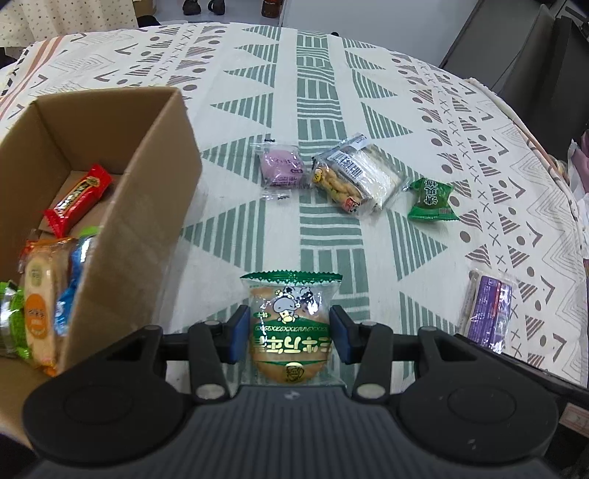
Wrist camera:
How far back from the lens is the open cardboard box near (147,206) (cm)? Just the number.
12.2
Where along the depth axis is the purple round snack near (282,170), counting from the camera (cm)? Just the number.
22.0
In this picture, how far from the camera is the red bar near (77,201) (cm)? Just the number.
16.5
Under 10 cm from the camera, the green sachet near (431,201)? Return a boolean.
false
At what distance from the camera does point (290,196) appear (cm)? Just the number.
23.0
